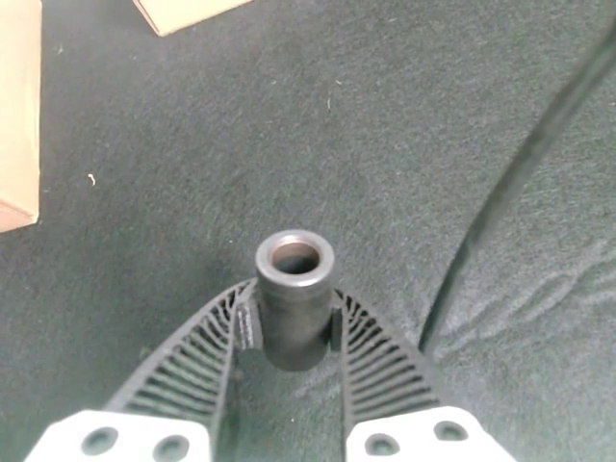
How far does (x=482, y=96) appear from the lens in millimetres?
186

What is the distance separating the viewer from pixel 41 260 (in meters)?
0.203

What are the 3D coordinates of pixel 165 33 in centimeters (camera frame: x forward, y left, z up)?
(22.9, 7.2, 10.0)

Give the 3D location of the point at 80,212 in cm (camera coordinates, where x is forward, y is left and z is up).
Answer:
(20.7, 10.5, 0.6)

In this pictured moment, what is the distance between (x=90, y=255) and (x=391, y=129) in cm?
14.5

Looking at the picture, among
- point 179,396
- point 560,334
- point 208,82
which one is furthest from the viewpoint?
point 208,82

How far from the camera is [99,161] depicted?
0.214 metres

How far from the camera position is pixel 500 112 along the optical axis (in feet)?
0.598

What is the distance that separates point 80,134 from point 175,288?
3.91 inches

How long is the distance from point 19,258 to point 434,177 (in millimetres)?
192

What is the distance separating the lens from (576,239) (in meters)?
0.161

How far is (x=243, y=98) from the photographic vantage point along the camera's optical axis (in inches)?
8.23

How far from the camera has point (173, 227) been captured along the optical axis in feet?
0.639

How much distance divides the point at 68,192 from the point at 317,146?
0.122 meters

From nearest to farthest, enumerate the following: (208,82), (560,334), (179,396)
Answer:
(179,396) < (560,334) < (208,82)

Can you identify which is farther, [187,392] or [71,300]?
[71,300]

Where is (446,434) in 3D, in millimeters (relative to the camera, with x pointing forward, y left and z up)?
(78, -25, -37)

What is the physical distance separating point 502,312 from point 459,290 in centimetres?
1.6

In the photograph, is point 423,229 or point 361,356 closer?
point 361,356

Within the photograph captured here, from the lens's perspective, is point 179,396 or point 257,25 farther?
point 257,25

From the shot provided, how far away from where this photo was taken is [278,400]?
166mm

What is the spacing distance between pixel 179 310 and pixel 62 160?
0.103 metres

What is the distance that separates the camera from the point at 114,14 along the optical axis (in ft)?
0.796
